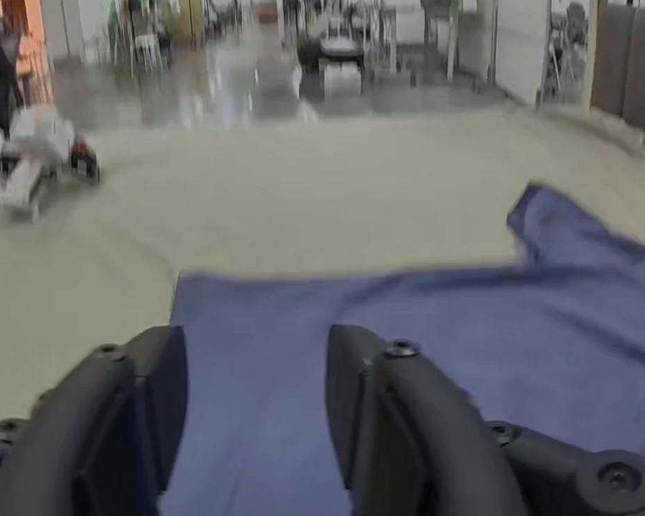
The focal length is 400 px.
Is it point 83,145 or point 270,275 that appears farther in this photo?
point 83,145

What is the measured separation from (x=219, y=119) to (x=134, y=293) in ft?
8.745

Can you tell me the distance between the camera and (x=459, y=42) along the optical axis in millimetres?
3822

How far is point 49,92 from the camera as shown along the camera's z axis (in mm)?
3986

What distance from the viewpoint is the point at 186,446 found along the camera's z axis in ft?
1.039

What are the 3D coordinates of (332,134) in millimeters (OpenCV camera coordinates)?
(30, -305, 958)

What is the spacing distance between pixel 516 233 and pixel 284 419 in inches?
17.23

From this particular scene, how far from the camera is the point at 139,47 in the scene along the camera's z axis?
4.467 m

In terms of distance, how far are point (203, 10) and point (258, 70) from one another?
8.210ft

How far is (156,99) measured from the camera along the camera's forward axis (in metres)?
3.367

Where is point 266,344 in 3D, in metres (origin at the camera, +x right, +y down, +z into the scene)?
(-0.057, 0.094, 0.421)

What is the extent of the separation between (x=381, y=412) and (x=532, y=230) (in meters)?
0.546

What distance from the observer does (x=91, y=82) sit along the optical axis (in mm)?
4236

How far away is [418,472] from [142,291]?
474 mm

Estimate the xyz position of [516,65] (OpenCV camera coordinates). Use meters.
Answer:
(1.659, -1.448, 2.762)

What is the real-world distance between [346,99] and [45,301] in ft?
10.005

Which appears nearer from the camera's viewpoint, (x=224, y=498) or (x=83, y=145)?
(x=224, y=498)

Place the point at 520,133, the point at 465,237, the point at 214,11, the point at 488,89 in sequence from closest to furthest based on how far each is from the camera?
the point at 465,237
the point at 520,133
the point at 488,89
the point at 214,11

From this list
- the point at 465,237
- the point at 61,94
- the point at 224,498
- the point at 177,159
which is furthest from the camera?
the point at 61,94

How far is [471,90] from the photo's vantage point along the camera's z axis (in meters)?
3.289

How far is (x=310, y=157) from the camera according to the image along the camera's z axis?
0.836 metres

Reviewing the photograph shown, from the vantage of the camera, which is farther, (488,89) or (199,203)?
(488,89)

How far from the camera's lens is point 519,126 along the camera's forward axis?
0.986 metres
